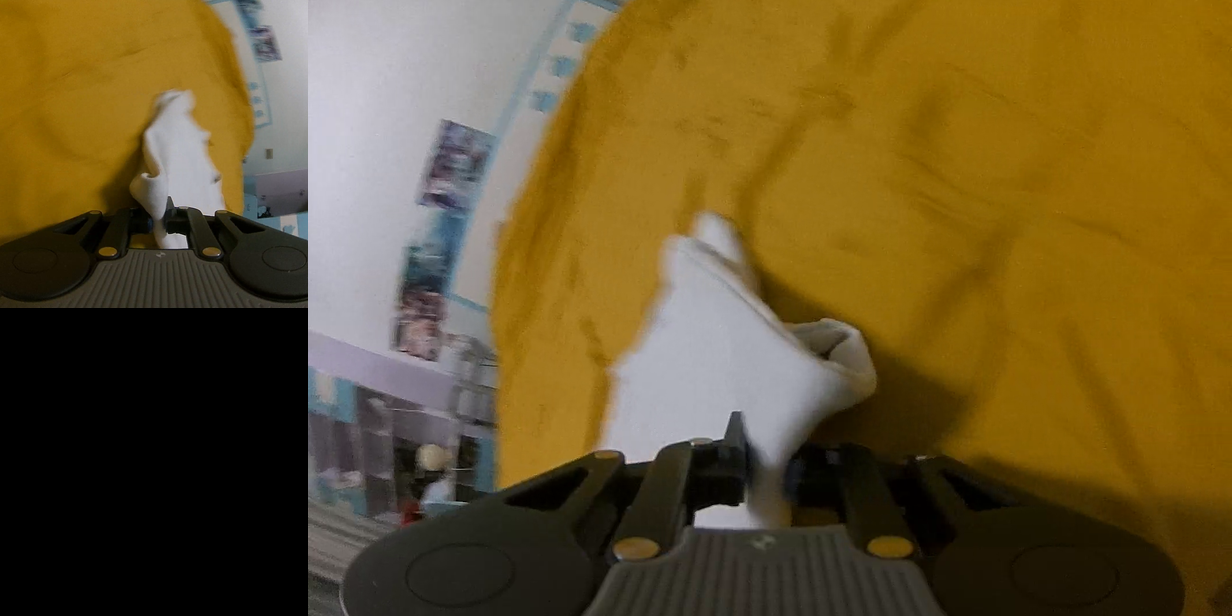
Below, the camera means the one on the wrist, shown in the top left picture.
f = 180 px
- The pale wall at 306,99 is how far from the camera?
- 1.42 m
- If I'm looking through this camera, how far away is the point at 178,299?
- 0.04 m
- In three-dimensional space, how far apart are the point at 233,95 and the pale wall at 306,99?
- 1.01 m
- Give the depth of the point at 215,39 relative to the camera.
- 1.28 m
